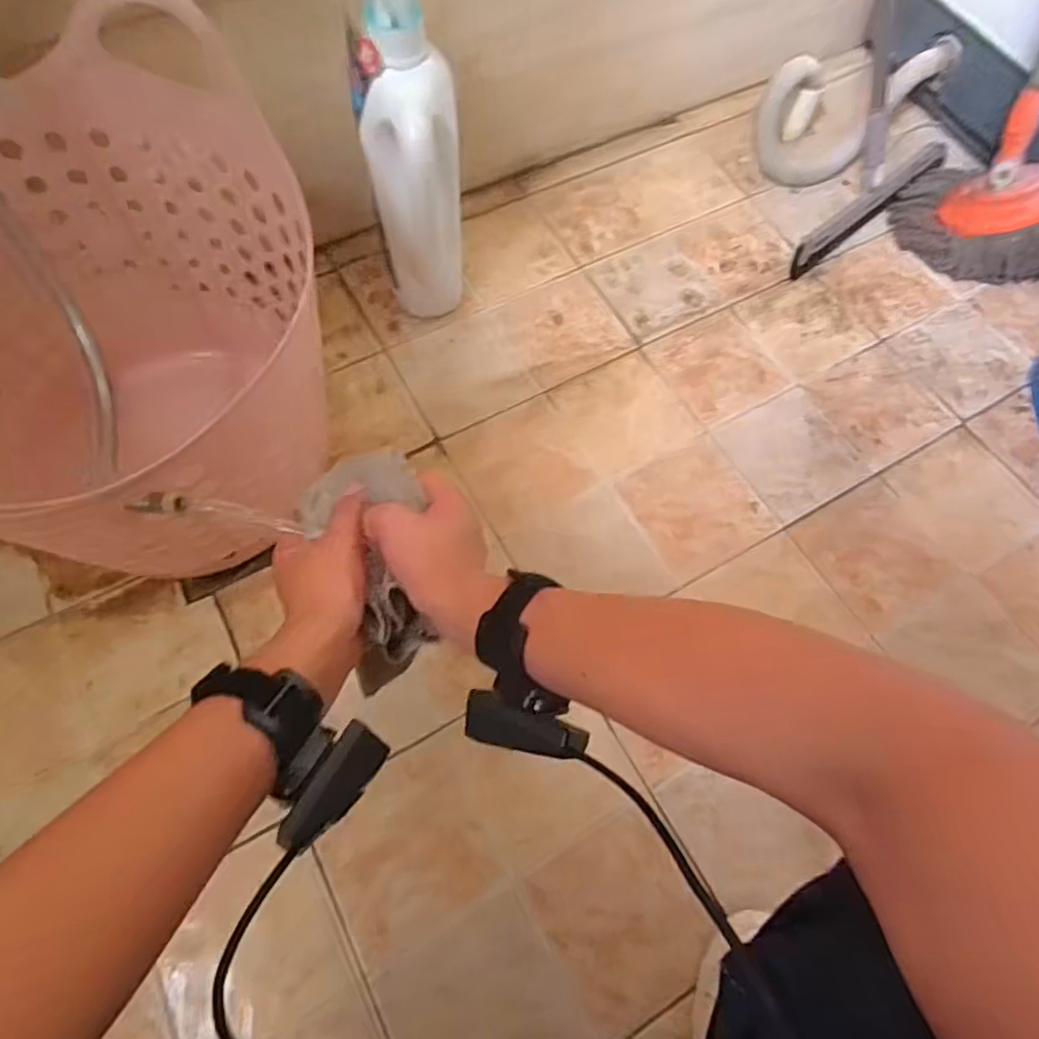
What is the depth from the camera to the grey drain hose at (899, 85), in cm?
95.3
